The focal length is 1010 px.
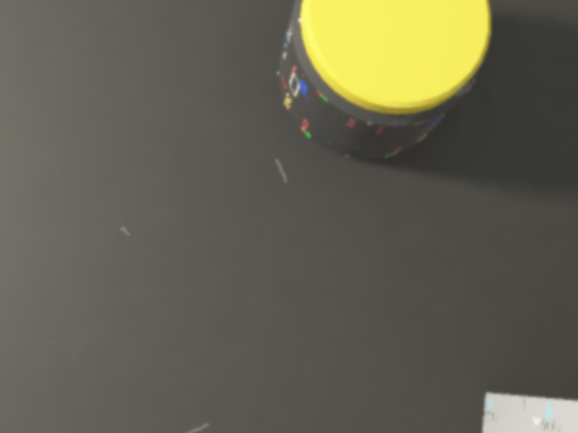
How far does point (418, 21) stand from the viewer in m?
0.43

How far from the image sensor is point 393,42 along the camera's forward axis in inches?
16.79

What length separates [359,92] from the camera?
42.2cm

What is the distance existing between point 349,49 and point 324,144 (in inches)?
3.50

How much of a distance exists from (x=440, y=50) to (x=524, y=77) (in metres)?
0.12

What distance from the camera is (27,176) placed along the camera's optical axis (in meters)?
0.50

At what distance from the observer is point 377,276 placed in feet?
1.68

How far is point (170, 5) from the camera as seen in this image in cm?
52.3

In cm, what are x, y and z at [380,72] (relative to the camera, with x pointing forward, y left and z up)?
(42.4, -3.9, 6.1)

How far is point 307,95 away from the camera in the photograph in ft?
1.51

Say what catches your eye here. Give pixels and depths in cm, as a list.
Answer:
- jar (382,41): 42.6 cm

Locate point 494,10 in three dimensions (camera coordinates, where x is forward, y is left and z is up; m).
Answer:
(0.539, -0.112, 0.113)

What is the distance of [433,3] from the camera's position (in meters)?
0.43
